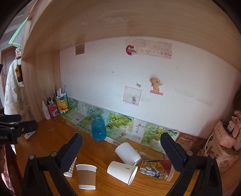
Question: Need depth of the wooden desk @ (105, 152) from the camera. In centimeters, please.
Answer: 35.6 centimeters

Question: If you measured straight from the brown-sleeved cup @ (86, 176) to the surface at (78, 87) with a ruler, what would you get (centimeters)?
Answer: 46.3 centimeters

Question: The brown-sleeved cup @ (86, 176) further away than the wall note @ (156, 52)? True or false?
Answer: false

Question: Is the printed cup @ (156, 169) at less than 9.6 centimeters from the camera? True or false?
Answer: false

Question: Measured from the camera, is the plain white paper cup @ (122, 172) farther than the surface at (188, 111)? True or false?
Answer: false

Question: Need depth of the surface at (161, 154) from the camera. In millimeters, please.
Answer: 347 millimeters

